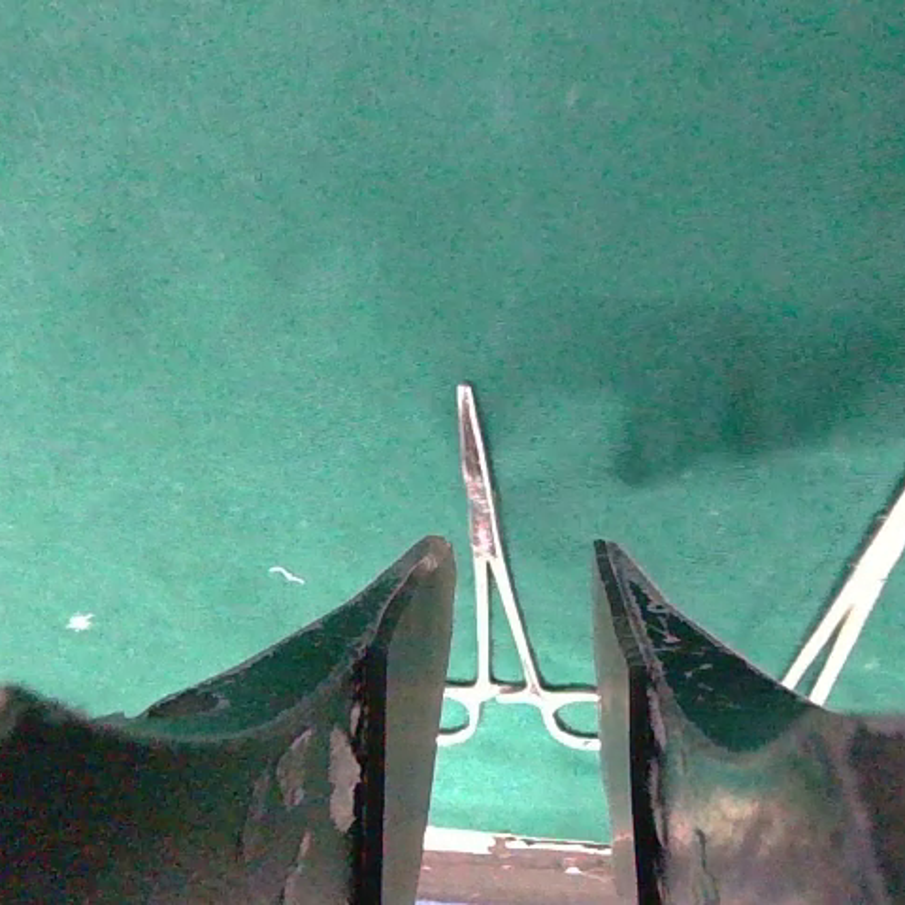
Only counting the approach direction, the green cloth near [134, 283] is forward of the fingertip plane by 3.0 cm.
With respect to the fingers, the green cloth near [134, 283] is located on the left.
